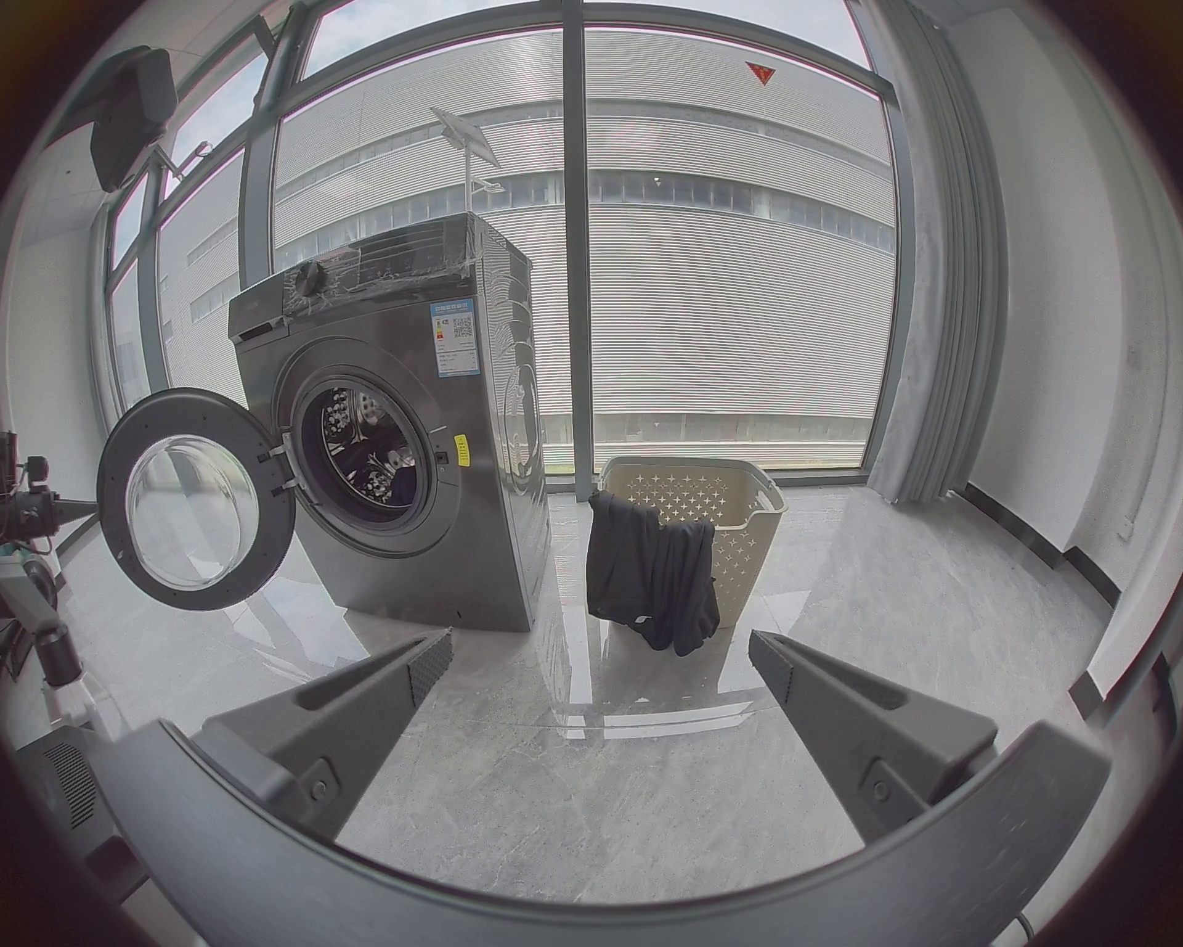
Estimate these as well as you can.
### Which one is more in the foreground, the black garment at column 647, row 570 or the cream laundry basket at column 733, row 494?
The black garment is nearer the lens.

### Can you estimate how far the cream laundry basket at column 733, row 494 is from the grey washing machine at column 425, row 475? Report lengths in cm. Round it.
It comes to 70 centimetres.

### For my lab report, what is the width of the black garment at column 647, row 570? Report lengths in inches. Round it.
It measures about 9 inches.

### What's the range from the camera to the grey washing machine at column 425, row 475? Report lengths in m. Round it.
That's 0.52 metres.

